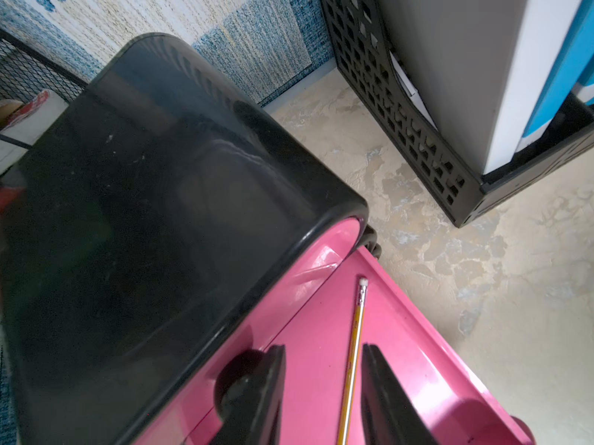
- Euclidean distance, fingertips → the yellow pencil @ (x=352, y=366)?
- 4.0 inches
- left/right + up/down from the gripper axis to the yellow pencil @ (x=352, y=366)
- 0.7 inches to the right and 3.3 inches down
